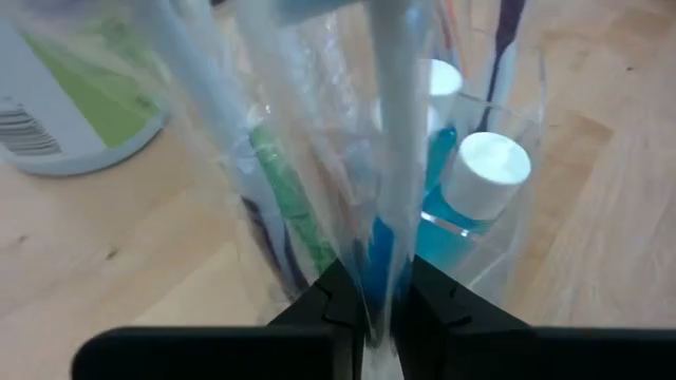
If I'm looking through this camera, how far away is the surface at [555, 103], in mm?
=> The camera is 269 mm from the surface at [555, 103].
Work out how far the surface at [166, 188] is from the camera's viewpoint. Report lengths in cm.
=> Close to 20.7 cm.
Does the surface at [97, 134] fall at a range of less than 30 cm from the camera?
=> yes
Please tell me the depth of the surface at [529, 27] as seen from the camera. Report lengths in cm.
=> I'd say 33.1 cm.
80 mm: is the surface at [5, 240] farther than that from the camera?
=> yes
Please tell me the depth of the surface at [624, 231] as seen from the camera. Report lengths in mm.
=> 206 mm or so.
